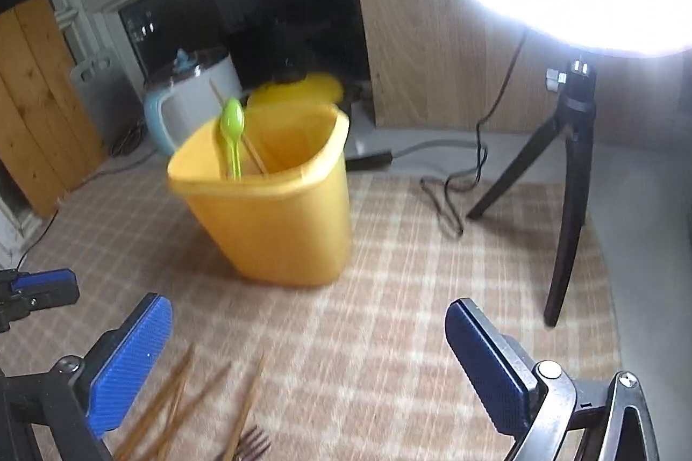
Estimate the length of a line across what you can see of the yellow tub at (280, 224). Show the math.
Real span ≈ 17.0 cm
Edges: (257, 107), (261, 280)
Span in pixels = √((261 − 257)² + (280 − 107)²) = 173 px
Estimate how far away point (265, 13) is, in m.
0.57
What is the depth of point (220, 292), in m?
0.33
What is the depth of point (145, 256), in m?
0.40
